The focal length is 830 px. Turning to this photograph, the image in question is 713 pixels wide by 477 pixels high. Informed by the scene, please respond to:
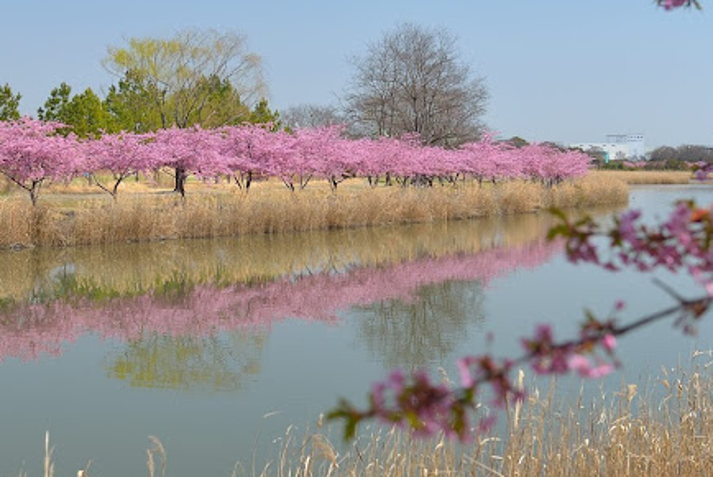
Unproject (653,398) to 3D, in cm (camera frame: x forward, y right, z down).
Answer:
(643, 217, 117)

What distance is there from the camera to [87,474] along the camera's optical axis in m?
5.23

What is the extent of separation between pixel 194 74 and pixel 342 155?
45.9 feet

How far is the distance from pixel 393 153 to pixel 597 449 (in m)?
27.1

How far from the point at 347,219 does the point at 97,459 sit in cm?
1677

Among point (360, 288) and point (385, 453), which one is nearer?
point (385, 453)

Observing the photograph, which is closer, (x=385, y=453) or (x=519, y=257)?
(x=385, y=453)

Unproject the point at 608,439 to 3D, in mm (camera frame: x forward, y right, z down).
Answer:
(4688, 1346, 1075)

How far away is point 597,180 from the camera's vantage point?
3558 centimetres

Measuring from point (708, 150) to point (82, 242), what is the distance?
53.2 feet

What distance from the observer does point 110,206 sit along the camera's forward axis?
18.1 meters

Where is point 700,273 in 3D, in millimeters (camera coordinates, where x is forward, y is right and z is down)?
(1292, 509, 50)

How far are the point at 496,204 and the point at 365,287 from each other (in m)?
15.4

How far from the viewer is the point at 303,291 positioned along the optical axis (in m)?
12.3

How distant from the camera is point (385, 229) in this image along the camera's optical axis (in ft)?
71.5

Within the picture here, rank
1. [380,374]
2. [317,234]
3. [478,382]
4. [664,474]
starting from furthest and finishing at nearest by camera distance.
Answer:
[317,234], [380,374], [664,474], [478,382]

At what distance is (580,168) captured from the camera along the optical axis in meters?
44.3

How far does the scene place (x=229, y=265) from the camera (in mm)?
14656

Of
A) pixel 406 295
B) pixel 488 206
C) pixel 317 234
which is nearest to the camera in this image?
pixel 406 295

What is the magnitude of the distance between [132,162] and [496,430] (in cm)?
1802

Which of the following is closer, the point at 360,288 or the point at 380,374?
the point at 380,374

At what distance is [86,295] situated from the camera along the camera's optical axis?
38.3 ft

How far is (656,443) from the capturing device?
411cm
